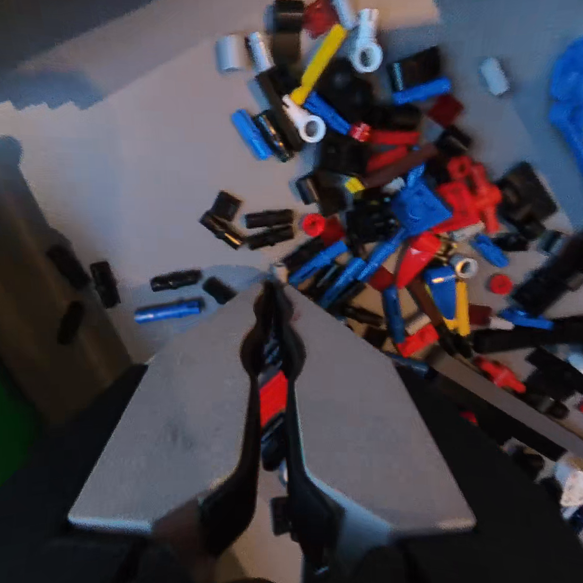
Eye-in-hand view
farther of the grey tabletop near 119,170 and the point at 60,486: The grey tabletop near 119,170.
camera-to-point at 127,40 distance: 5 inches.
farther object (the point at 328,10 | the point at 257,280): The point at 257,280.
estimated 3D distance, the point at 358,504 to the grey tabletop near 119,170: 5 inches.
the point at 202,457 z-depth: 3 inches.
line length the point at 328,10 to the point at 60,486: 5 inches.
